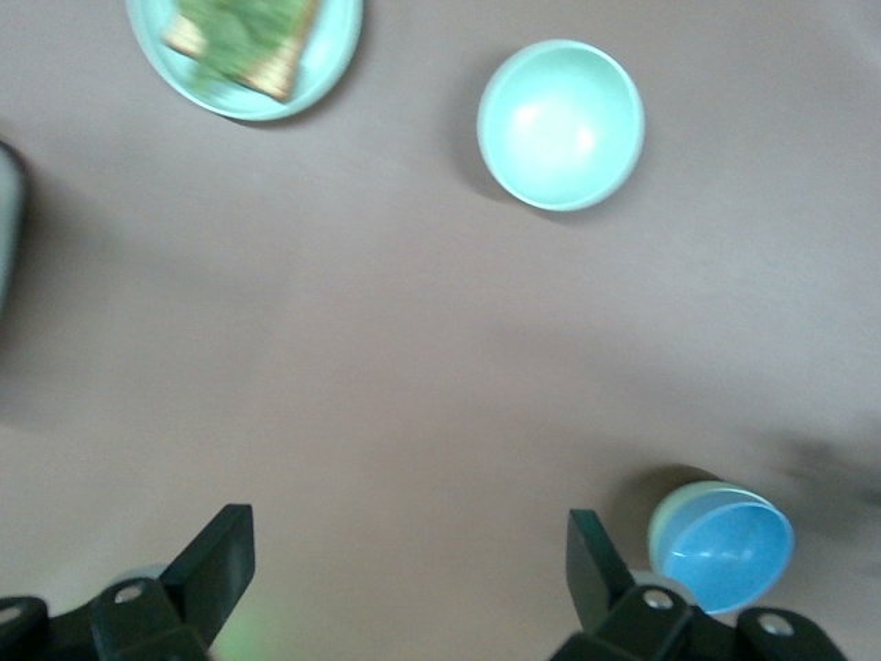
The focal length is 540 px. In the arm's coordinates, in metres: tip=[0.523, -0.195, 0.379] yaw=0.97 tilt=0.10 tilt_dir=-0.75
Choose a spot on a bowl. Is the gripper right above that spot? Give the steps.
Bowl: pixel (560, 117)
Spot straight below the gripper: (440, 328)
Gap right in the image ≈ 0.114 m
Gap up in the image ≈ 0.198 m
Image right, in the arm's axes = (cos(yaw), sin(yaw)) = (cos(0.97), sin(0.97)) = (0.565, 0.825)
Image up, in the arm's axes = (-sin(yaw), cos(yaw)) = (-0.825, 0.565)
Move = gap right × image right + gap up × image up = 0.114 × (0.565, 0.825) + 0.198 × (-0.825, 0.565) = (-0.099, 0.206) m
New position = tip + move = (0.523, -0.195) + (-0.099, 0.206) = (0.424, 0.011) m
Distance to move = √((-0.099)² + 0.206²) = 0.229 m
Lined up (within 0.02 m)? 0.229 ≥ 0.02, so no
